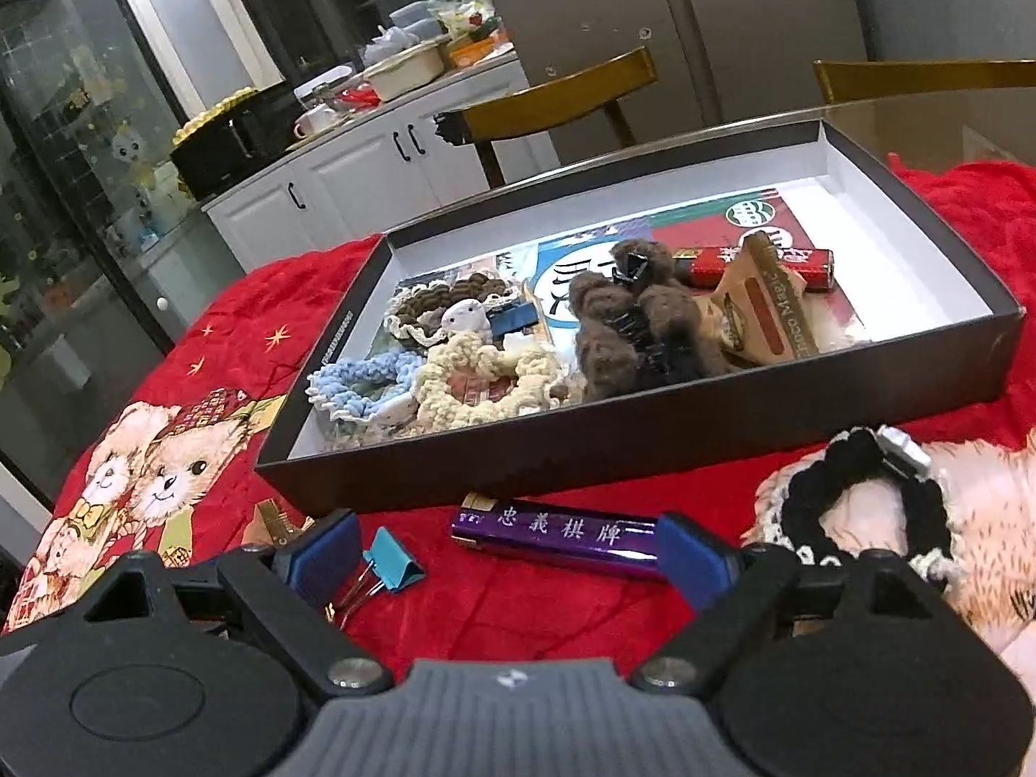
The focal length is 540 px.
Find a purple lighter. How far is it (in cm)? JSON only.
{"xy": [561, 536], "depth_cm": 17.8}
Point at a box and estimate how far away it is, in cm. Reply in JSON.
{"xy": [873, 218], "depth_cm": 23.4}
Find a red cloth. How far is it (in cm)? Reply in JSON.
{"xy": [613, 624], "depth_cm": 15.9}
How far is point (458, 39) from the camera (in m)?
1.589
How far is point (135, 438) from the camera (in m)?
0.421
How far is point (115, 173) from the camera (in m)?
1.527
